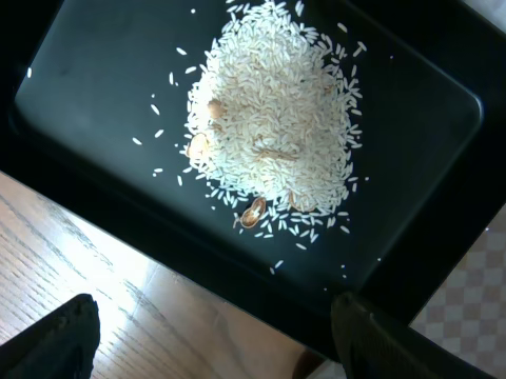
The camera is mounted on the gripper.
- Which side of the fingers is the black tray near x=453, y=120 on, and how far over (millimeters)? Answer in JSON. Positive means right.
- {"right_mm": 147}
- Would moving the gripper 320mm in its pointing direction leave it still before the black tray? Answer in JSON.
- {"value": false}
